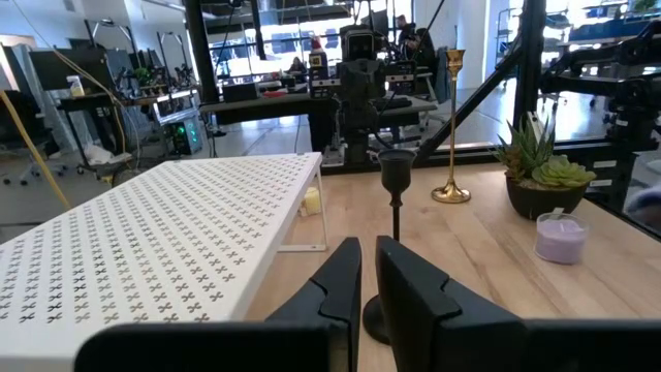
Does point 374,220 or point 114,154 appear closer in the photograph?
point 374,220

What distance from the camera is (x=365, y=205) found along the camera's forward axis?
59.8 cm

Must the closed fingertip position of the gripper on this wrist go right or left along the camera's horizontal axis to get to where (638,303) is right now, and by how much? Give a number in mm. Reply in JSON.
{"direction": "right", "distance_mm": 286}

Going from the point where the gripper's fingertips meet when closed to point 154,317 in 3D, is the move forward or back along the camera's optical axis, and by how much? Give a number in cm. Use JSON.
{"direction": "forward", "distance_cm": 5.3}

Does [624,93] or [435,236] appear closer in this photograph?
[435,236]

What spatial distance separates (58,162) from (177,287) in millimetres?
5425

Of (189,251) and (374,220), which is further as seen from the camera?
(374,220)

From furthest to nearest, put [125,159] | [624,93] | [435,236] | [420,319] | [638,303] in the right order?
1. [125,159]
2. [624,93]
3. [435,236]
4. [638,303]
5. [420,319]

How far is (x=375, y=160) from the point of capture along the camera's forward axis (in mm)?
772

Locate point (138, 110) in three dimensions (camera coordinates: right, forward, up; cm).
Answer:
(-271.6, 463.6, 110.8)

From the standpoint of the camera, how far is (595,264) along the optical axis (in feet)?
1.254

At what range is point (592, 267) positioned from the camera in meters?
0.377

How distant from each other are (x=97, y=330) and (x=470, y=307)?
17.4 centimetres

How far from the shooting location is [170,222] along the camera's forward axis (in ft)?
0.878

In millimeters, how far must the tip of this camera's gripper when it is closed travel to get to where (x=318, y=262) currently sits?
342

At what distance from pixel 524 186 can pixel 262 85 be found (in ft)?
3.381

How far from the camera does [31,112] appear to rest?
402.7 centimetres

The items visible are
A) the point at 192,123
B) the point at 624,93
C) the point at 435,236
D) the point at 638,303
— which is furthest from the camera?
the point at 192,123

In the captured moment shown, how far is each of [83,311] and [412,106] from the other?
3.633ft

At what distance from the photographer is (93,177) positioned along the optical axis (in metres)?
4.079

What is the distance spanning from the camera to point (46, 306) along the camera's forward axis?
0.585 ft

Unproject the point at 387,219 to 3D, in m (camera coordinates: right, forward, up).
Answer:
(0.087, 0.537, -0.048)

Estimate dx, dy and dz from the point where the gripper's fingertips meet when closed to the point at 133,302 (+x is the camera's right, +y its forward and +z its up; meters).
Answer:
(-0.116, 0.066, -0.041)

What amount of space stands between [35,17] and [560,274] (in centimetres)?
567.9

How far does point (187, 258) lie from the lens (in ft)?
0.691

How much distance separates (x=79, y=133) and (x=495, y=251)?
16.604 ft

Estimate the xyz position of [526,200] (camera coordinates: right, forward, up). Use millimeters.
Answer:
(280, 482, -17)
